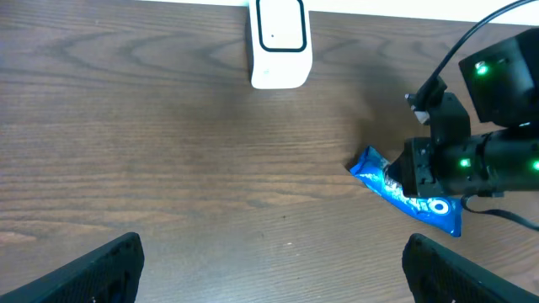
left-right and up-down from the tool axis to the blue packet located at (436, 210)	24 cm right and 18 cm down
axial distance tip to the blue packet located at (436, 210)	25 cm
